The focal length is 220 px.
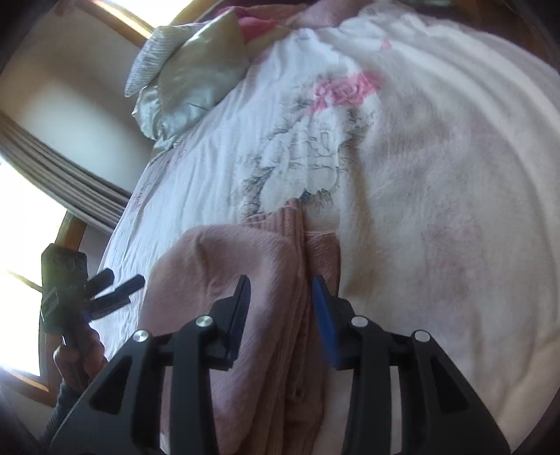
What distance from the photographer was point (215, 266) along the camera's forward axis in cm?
17.0

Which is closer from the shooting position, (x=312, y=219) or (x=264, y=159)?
(x=312, y=219)

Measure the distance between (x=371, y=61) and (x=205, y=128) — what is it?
474 mm

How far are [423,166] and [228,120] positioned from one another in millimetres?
437

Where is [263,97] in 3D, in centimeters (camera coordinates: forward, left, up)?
(38.0, 3.5, 26.9)

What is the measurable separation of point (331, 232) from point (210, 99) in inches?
28.79

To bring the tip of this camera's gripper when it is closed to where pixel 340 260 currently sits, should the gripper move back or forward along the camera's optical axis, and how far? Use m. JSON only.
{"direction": "forward", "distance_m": 0.032}

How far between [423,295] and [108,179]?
189.2cm

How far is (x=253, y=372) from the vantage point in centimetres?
12.0

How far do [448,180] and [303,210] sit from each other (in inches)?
5.34

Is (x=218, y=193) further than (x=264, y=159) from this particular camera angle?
Yes

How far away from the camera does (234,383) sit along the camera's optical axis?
0.381ft

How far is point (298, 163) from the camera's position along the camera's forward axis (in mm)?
237

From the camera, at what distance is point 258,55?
620 millimetres

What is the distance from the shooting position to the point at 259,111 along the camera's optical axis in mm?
346

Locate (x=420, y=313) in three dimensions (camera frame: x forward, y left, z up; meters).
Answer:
(0.111, -0.091, -0.055)

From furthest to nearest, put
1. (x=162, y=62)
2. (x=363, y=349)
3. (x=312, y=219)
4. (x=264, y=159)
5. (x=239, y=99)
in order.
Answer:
(x=162, y=62) → (x=239, y=99) → (x=264, y=159) → (x=312, y=219) → (x=363, y=349)

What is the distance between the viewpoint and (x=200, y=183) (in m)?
0.379

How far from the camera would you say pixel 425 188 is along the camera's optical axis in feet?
0.452

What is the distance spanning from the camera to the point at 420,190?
0.140m

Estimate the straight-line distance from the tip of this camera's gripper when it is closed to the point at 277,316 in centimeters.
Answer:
2.2

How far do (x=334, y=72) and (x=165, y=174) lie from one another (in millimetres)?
579

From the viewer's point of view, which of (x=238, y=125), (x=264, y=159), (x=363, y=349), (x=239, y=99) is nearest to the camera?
(x=363, y=349)

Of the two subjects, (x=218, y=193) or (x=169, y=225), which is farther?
(x=169, y=225)

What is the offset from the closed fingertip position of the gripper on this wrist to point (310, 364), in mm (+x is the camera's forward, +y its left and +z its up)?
(2, -20, -61)

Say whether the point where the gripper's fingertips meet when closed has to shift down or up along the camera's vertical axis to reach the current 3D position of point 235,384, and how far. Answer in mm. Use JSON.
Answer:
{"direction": "down", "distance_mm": 70}

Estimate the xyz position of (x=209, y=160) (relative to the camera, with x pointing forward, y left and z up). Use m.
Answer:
(0.398, 0.143, 0.138)
